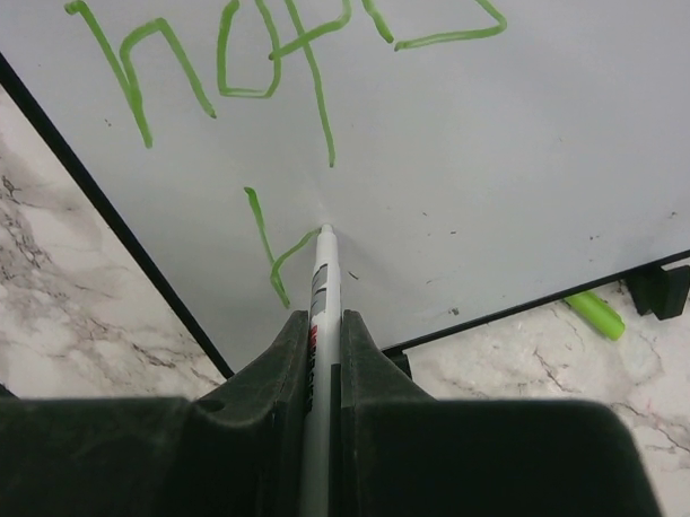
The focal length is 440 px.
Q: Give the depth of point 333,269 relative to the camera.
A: ~16 cm
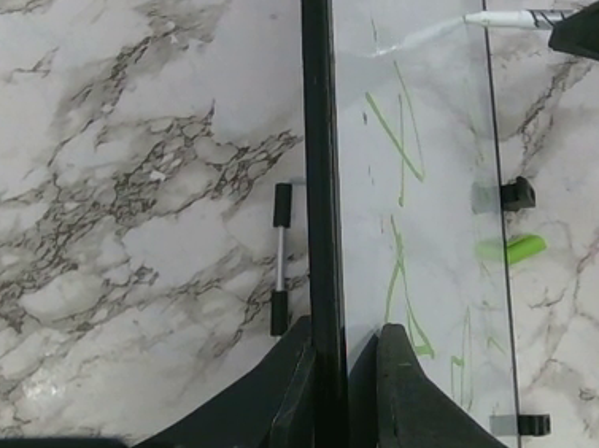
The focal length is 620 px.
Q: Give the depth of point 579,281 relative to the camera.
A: ~43 cm
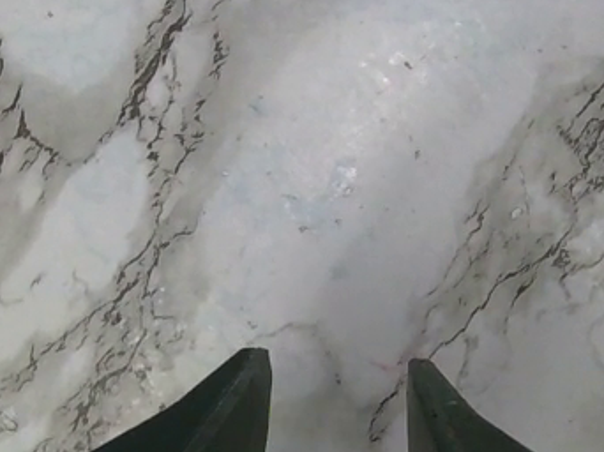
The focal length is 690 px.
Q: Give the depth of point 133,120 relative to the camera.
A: ~19 cm
